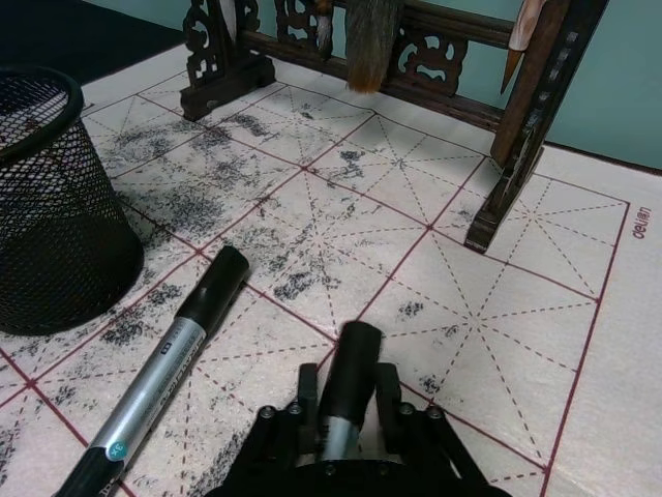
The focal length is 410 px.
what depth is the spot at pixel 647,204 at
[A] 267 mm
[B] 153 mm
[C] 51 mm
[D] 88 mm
A

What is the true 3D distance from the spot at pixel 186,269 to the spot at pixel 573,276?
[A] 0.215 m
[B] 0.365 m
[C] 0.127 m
A

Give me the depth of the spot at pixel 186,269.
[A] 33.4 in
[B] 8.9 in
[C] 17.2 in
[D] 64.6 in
B

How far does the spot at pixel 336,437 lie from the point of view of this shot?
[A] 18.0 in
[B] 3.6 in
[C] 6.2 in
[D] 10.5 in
C

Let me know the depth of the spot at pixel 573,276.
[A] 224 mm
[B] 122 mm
A

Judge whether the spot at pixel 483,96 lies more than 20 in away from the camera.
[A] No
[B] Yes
A

